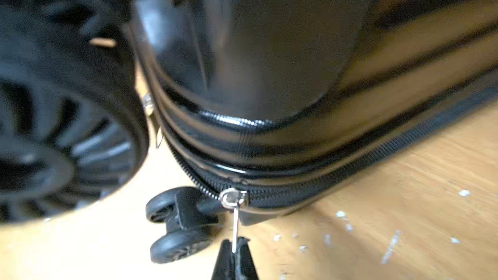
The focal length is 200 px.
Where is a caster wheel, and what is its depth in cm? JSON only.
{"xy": [181, 243], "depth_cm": 14.7}
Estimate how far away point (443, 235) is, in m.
0.168
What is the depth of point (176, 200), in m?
0.163
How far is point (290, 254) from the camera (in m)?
0.175
